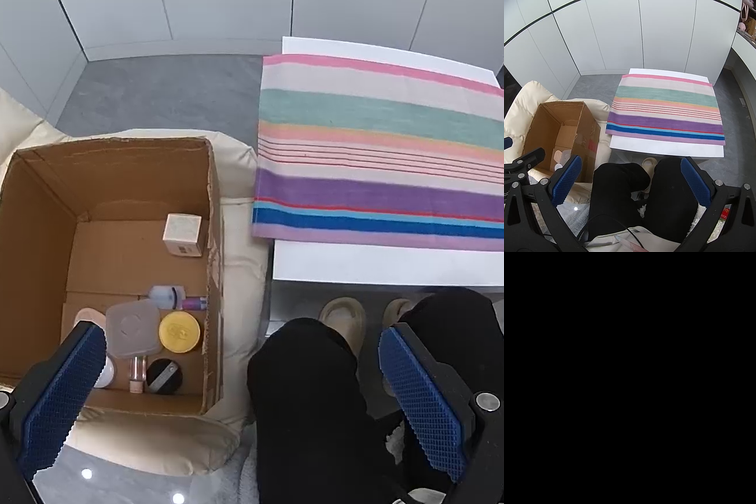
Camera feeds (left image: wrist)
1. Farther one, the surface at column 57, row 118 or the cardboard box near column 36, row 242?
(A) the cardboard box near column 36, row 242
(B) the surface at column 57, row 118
(B)
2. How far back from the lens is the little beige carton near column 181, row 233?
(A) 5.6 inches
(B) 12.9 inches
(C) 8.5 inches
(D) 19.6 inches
(D)
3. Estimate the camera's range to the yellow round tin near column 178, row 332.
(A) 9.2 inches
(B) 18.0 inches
(B)
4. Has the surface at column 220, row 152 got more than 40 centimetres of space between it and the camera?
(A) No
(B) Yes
(B)
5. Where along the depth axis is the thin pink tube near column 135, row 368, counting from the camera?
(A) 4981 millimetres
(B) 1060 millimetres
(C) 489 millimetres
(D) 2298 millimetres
(C)
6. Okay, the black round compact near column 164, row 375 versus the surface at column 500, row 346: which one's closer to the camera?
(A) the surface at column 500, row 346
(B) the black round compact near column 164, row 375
(A)
